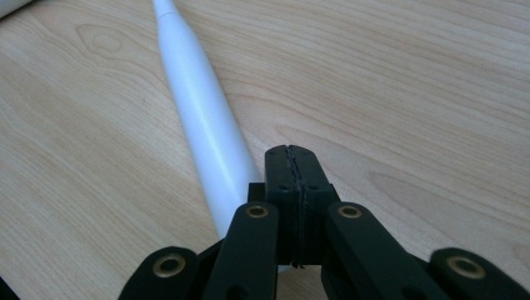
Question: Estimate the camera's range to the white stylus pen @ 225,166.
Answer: That's 4.7 in.

